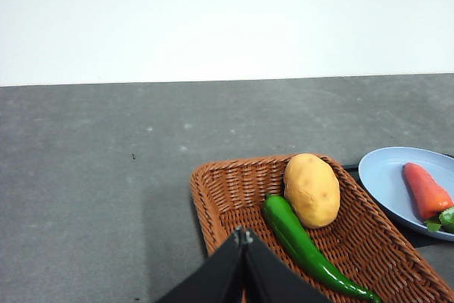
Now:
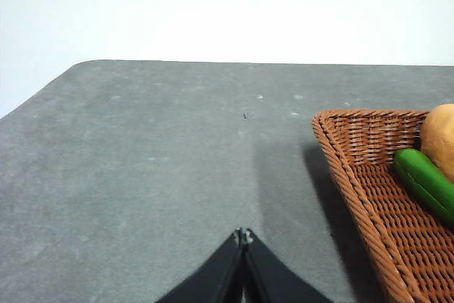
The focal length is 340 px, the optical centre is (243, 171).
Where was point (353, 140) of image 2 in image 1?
[231, 187]
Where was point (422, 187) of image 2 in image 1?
[282, 235]
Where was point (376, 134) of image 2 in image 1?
[250, 181]
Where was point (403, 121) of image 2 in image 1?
[270, 167]
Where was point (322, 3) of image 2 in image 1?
[204, 24]
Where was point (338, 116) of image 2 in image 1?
[215, 170]
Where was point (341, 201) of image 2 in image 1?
hidden
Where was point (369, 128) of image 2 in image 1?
[243, 176]
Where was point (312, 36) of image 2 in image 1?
[199, 55]
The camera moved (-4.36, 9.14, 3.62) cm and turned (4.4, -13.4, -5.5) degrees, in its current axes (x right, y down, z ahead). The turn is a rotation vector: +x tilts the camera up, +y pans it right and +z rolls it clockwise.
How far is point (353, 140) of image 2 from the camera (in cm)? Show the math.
Same point in image 1: (231, 187)
Lens distortion: small
With the camera's turn undone = (231, 187) rotated by (-4.4, 13.4, 5.5) degrees = (309, 217)
Disparity in y = 217 - 140 = 77 px
Pixels from centre = 217 - 171 = 46 px
Depth = (focal length * move down - pixels from centre * move ahead) / disparity = (340 * 9.14 - 46 * 3.62) / 77 = (3107.6 - 166.52) / 77 = 2941.08 / 77 = 38.2 cm
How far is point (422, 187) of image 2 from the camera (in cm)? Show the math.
Same point in image 1: (282, 235)
Lens distortion: small
With the camera's turn undone = (282, 235) rotated by (-4.4, 13.4, 5.5) degrees = (360, 275)
Disparity in y = 275 - 187 = 88 px
Pixels from centre = 275 - 171 = 104 px
Depth = (focal length * move down - pixels from centre * move ahead) / disparity = (340 * 9.14 - 104 * 3.62) / 88 = (3107.6 - 376.48) / 88 = 2731.12 / 88 = 31.0 cm
